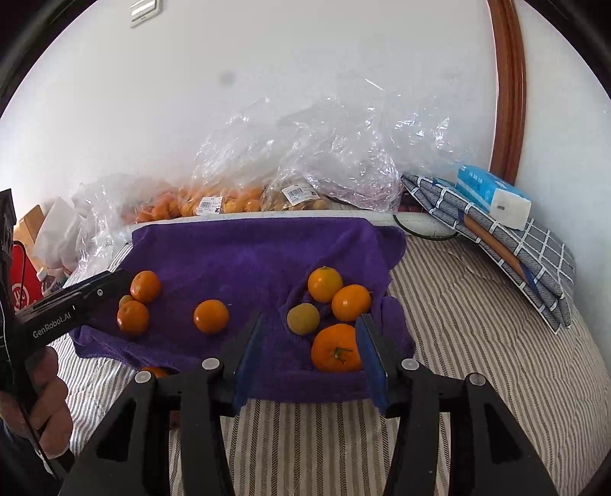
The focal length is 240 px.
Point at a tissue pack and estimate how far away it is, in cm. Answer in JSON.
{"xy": [492, 191], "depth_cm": 25.9}
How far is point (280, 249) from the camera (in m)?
0.291
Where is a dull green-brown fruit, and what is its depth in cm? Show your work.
Position in the image: (303, 318)
Edges: (296, 305), (310, 332)
Span in the image = √((310 - 296)² + (332 - 305)²) = 30 px
Actual span ≈ 2.5 cm
Depth = focal length × actual span / span in the image = 240 × 2.5 / 30 = 20.0 cm
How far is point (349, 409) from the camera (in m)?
0.149
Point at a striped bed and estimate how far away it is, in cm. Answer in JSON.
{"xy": [477, 343], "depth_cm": 17.6}
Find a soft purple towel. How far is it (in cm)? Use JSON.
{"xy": [248, 251], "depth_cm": 29.2}
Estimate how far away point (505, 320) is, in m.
0.189
